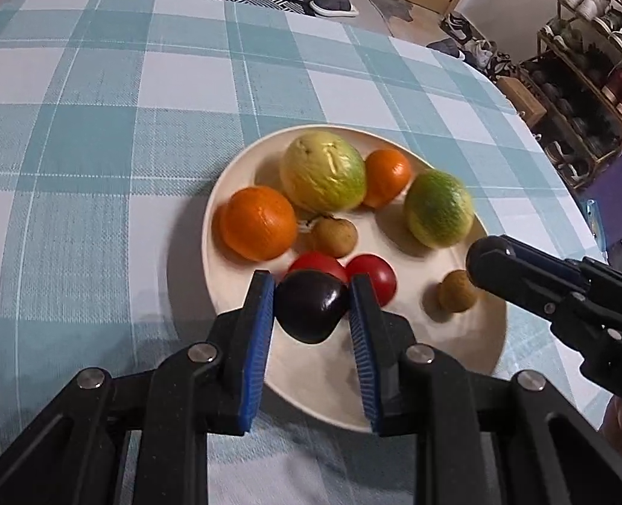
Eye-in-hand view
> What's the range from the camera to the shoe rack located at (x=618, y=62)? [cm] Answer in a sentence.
The distance from the camera to the shoe rack located at (x=618, y=62) is 118.1cm.
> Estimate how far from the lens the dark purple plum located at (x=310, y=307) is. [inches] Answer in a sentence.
Along the camera's viewing axis, the dark purple plum located at (x=310, y=307) is 5.0in out.
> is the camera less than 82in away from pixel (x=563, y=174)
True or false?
true
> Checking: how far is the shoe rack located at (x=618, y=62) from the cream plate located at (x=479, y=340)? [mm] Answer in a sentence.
The direct distance between the shoe rack located at (x=618, y=62) and the cream plate located at (x=479, y=340) works out to 1942mm.
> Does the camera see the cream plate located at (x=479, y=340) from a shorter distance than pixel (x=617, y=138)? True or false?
true
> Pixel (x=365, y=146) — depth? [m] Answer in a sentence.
The camera is separated from pixel (x=365, y=146) by 0.284m.
